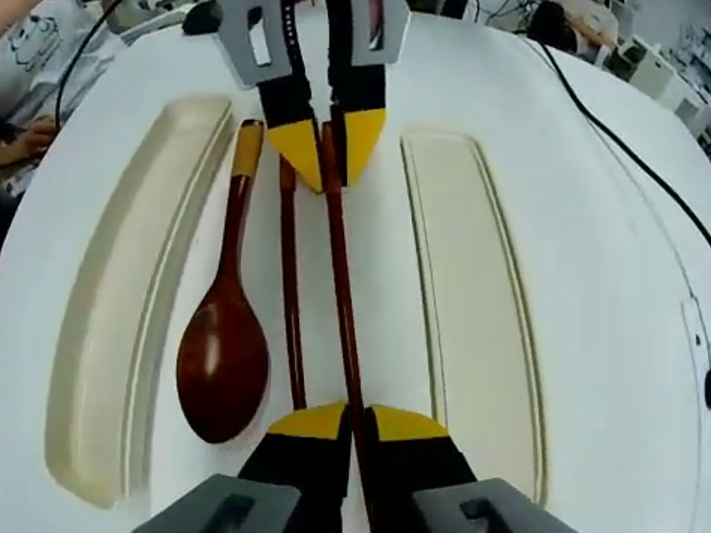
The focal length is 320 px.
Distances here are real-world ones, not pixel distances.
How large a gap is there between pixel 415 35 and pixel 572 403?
1.242ft

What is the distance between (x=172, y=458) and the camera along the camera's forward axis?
0.102 m

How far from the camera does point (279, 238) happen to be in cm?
15.5

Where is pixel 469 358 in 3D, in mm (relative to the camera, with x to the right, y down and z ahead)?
(52, 42, 134)

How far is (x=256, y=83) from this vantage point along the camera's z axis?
113 mm

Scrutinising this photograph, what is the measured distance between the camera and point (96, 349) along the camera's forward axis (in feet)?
0.382

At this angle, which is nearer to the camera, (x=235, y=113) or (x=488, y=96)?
(x=235, y=113)

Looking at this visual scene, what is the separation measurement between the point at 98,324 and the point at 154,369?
4.6 centimetres

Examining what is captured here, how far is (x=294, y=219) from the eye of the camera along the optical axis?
159 millimetres

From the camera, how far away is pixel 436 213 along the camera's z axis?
0.556ft

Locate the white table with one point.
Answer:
(603,249)

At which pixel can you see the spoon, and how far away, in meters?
(223, 354), 0.111 meters

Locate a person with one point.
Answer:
(35, 54)

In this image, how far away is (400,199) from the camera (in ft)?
0.564

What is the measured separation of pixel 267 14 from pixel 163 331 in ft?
0.478

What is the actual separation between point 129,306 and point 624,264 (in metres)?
0.314

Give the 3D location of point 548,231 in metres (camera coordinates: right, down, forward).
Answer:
(0.122, -0.022, 0.173)

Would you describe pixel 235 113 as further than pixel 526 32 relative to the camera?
No

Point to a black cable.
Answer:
(687,210)

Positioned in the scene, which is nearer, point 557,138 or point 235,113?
point 235,113

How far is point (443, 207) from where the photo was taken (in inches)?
6.77
